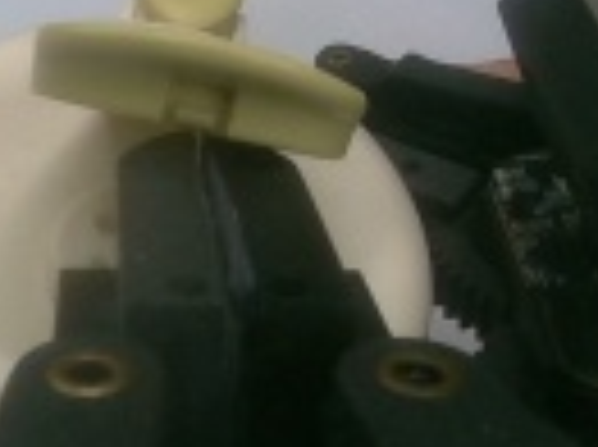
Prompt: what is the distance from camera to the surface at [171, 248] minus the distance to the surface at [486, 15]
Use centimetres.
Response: -30.0cm

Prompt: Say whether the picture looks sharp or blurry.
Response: Blurry

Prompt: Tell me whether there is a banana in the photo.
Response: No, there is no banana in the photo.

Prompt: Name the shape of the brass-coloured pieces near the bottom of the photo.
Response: Round rings

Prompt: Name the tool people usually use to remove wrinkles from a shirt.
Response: An iron

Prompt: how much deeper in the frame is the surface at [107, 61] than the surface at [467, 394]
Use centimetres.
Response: 2.1cm

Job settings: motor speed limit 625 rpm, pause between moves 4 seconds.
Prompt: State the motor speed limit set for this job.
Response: 625 rpm

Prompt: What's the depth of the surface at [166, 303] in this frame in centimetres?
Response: 7.8cm

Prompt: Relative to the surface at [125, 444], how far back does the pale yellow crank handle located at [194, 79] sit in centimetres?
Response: 3.4cm

